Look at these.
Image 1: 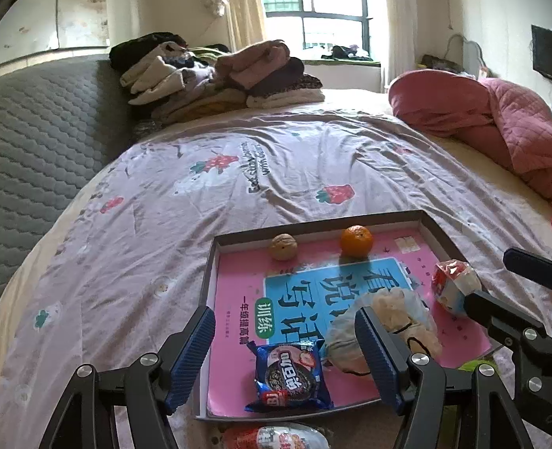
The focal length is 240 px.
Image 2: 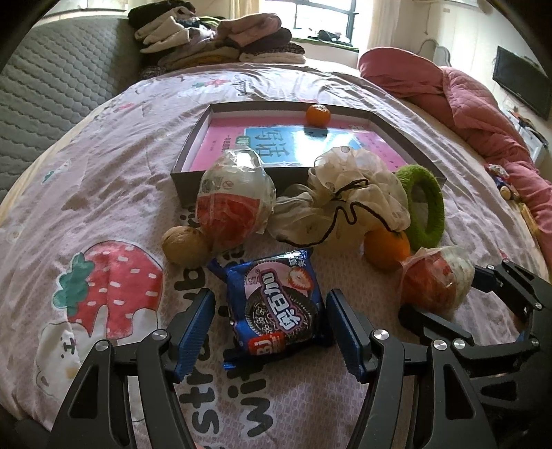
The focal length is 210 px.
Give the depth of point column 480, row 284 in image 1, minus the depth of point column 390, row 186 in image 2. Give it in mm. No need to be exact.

40

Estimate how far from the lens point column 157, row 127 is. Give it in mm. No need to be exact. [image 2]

290

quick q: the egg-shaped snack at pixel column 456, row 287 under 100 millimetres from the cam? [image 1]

no

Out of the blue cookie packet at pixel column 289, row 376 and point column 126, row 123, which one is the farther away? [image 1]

point column 126, row 123

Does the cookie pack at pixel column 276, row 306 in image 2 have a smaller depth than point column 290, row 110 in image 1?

yes

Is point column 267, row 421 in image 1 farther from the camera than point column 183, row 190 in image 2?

no

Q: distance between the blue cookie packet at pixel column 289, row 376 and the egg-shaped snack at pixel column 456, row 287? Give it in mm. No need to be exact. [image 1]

173

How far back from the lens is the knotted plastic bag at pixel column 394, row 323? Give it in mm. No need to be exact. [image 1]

168

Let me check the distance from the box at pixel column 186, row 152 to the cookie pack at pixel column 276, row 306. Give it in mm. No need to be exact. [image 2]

184

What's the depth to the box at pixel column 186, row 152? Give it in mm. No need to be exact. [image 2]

203

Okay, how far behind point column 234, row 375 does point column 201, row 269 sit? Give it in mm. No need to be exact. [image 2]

39

